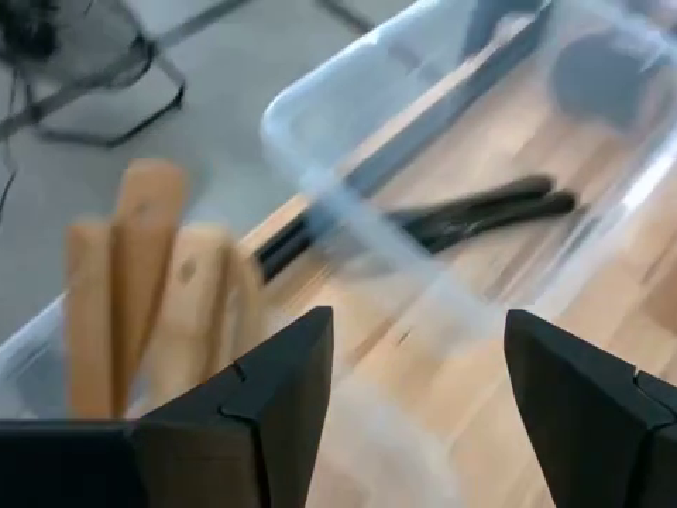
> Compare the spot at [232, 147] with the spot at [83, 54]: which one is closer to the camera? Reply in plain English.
When the spot at [232, 147] and the spot at [83, 54] are compared by distance to the camera, the closer is the spot at [83, 54].
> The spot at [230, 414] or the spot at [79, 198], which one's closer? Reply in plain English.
Between the spot at [79, 198] and the spot at [230, 414], the lens is nearest to the spot at [230, 414].
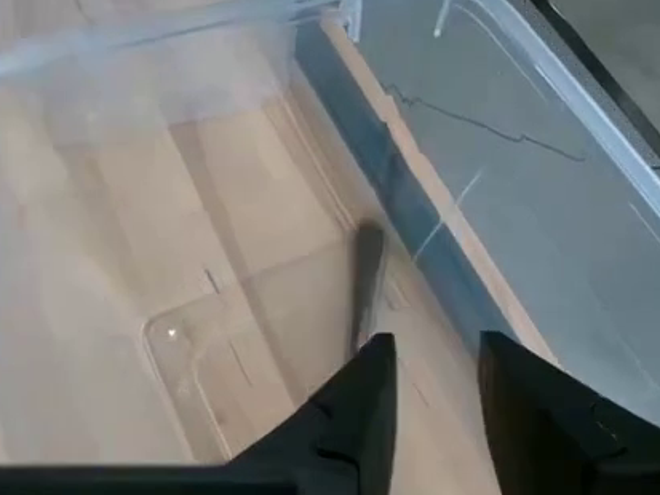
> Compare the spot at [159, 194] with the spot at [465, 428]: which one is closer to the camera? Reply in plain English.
When the spot at [159, 194] and the spot at [465, 428] are compared by distance to the camera, the closer is the spot at [465, 428].
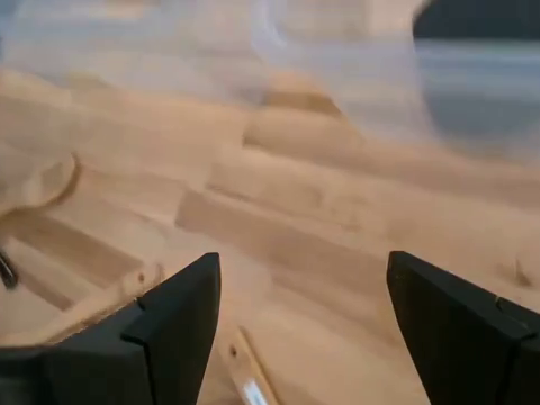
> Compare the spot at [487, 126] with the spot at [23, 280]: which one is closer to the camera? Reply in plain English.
When the spot at [487, 126] and the spot at [23, 280] are compared by distance to the camera, the closer is the spot at [487, 126].
